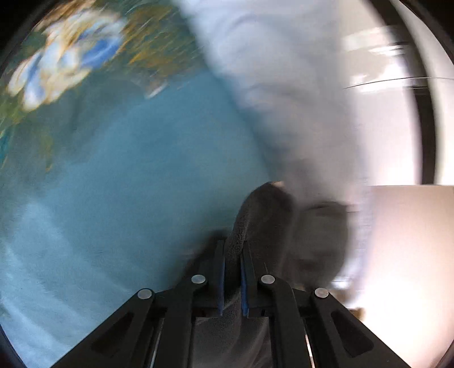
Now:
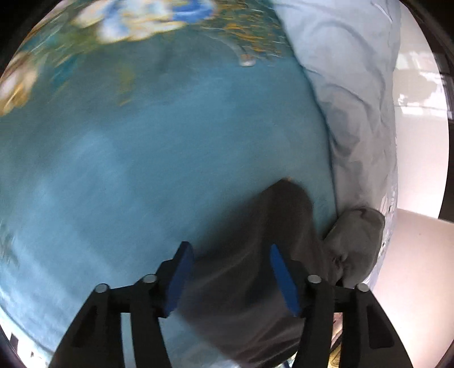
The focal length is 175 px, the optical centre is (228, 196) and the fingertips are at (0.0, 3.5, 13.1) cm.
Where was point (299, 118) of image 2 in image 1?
[223, 133]
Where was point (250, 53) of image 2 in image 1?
[156, 82]
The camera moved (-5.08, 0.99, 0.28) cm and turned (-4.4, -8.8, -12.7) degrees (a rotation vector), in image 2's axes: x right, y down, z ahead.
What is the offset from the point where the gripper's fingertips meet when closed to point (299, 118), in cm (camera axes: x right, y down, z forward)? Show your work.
Same point in image 1: (223, 133)
Lens distortion: too large to triangulate
Depth ≈ 20.3 cm
Right of the camera ≈ 9.4 cm
Down from the camera ≈ -10.5 cm
Offset = (right, down, depth) − fingertips = (9.4, -10.5, 20.3) − (0.0, 3.5, 13.1) = (9.4, -14.0, 7.2) cm
Is that point where the fingertips would close? no
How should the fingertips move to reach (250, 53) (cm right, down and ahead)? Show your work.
Same point in image 1: (156, 82)
Lens distortion: too large to triangulate
Depth ≈ 15.0 cm
Right of the camera ≈ 2.5 cm
Down from the camera ≈ -16.5 cm
Offset = (right, down, depth) − fingertips = (2.5, -16.5, 15.0) − (0.0, 3.5, 13.1) = (2.5, -20.0, 1.9) cm
Is that point where the fingertips would close? no
